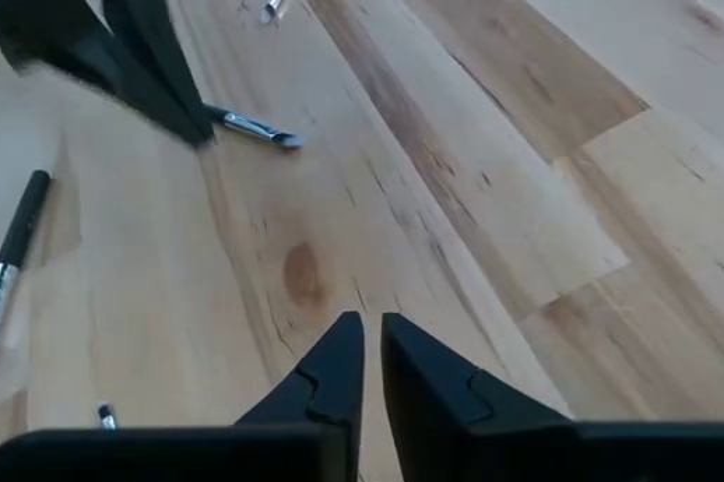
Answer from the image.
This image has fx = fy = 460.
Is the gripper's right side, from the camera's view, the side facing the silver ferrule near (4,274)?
no
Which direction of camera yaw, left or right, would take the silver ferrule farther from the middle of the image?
right
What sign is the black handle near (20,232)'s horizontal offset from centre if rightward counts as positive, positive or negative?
negative
